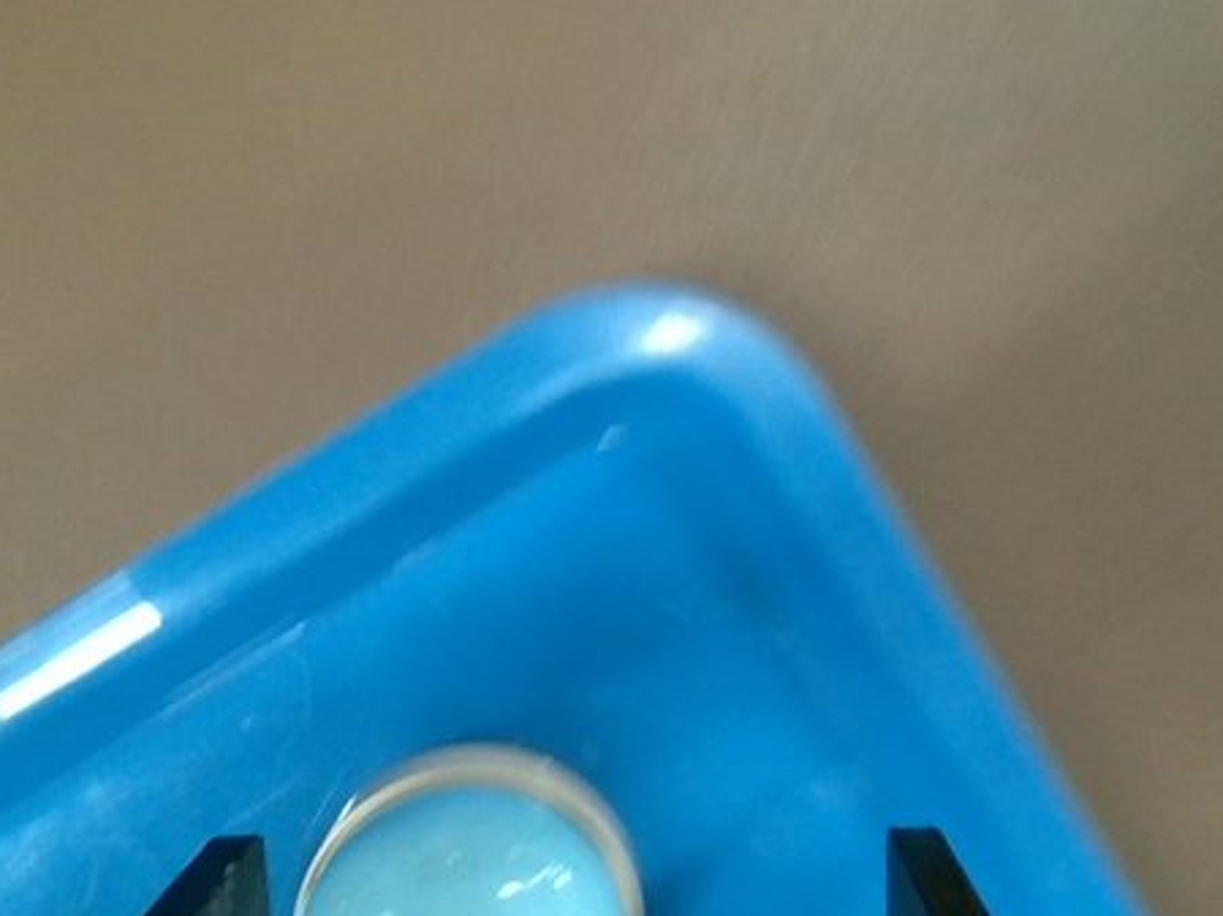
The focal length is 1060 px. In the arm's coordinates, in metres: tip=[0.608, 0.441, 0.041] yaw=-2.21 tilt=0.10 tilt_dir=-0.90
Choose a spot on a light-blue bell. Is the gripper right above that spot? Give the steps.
Light-blue bell: at (463, 911)
Where the gripper would land: (581, 819)
Error right in the image ≈ -0.018 m
Error up in the image ≈ -0.010 m
Image right, in the arm's axes = (cos(yaw), sin(yaw)) = (cos(-2.21), sin(-2.21)) = (-0.597, -0.803)
Image up, in the arm's axes = (-sin(yaw), cos(yaw)) = (0.803, -0.597)
Move = error right × image right + error up × image up = -0.018 × (-0.597, -0.803) + (-0.010) × (0.803, -0.597) = (0.003, 0.020) m
Target = tip + move = (0.608, 0.441) + (0.003, 0.020) = (0.611, 0.461) m
Distance to move = √(0.003² + 0.020²) = 0.02022 m
Lined up (within 0.02 m)? 0.02022 ≥ 0.02, so no
